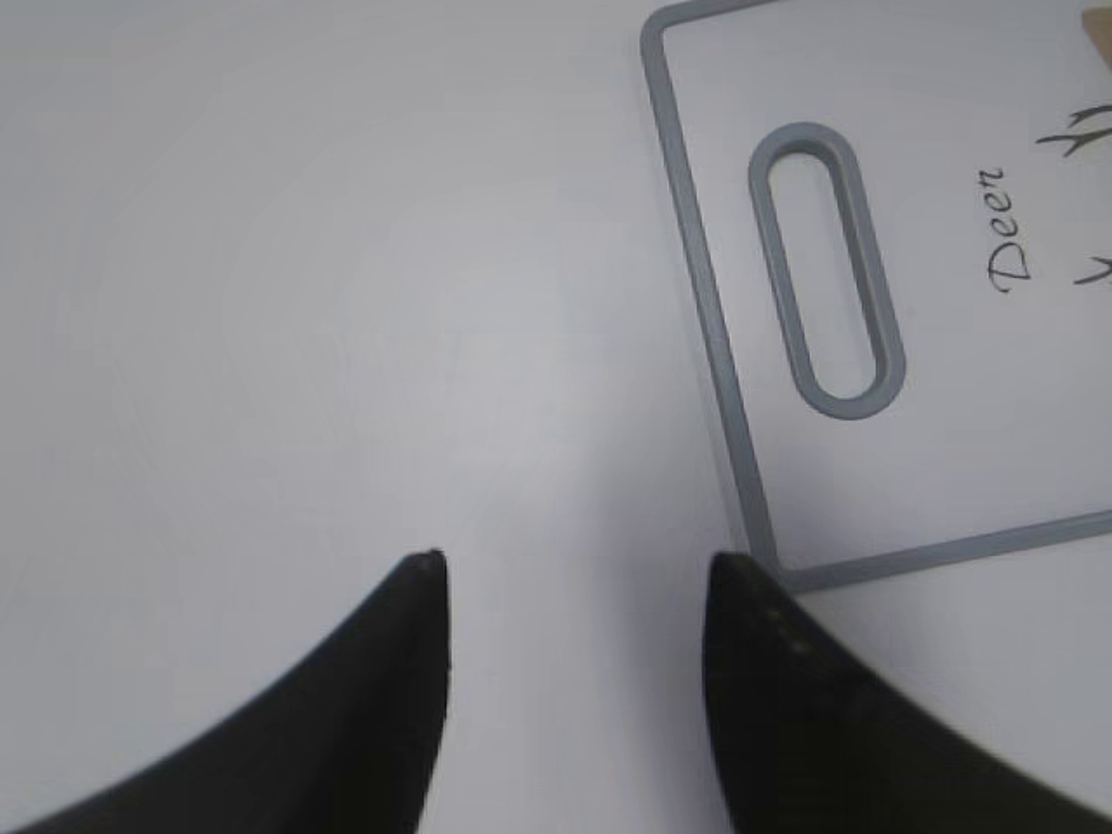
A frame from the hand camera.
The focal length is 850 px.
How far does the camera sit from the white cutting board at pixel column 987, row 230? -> The white cutting board at pixel column 987, row 230 has a depth from the camera of 12.3 inches.
